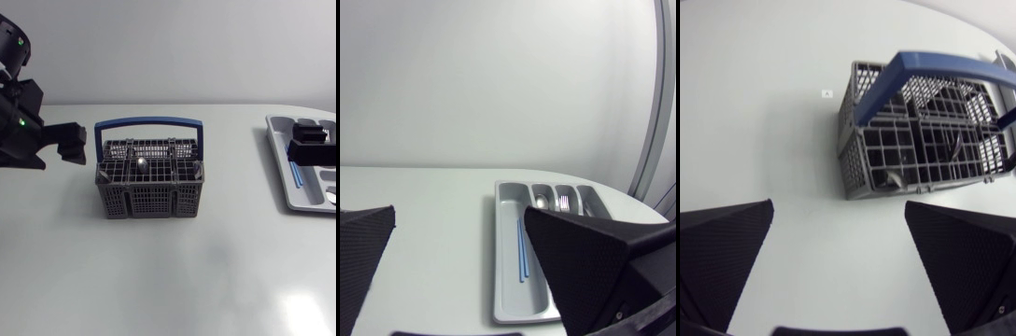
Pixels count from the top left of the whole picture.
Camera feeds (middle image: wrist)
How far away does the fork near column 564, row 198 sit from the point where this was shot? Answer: approx. 56.8 cm
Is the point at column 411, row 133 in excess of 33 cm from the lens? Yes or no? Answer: yes
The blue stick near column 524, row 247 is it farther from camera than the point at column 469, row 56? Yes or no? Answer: no
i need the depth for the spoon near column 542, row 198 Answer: approx. 55.6 cm
